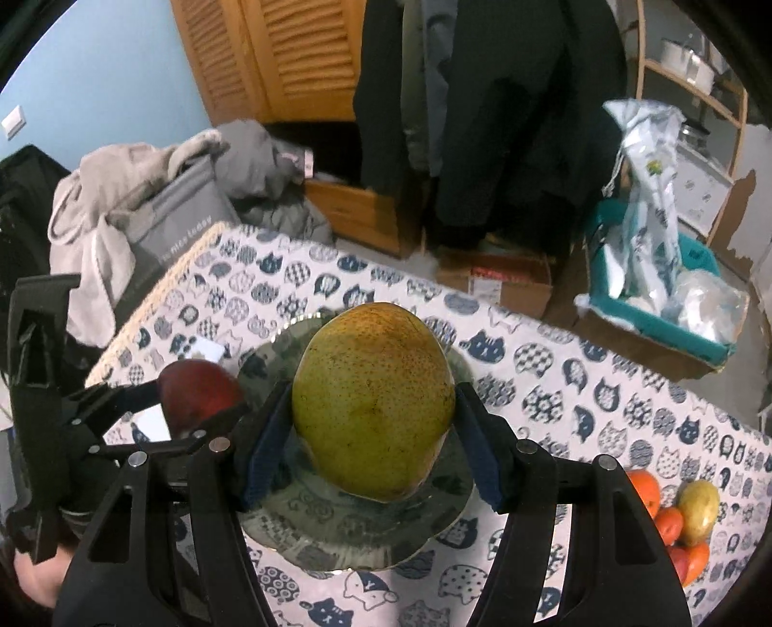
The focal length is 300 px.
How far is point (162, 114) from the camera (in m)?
0.656
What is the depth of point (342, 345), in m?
0.098
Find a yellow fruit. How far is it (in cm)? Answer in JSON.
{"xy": [374, 395], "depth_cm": 8.7}
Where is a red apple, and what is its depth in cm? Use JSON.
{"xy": [194, 388], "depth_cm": 15.3}
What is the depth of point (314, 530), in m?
0.217
